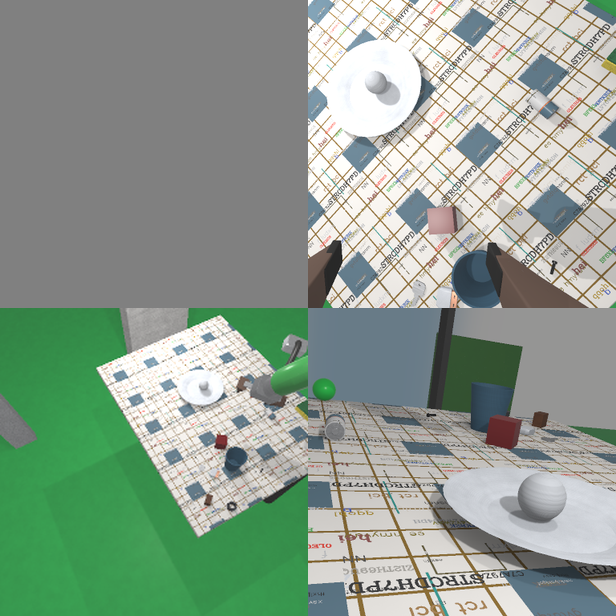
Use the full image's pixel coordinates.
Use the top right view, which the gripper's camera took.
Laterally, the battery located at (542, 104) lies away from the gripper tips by 20.9 cm right.
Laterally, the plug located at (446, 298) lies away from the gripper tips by 4.7 cm right.
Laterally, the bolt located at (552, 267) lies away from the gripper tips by 21.4 cm right.
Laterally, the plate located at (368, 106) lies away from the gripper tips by 10.3 cm left.
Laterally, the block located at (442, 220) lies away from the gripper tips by 4.0 cm right.
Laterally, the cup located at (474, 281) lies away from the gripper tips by 9.3 cm right.
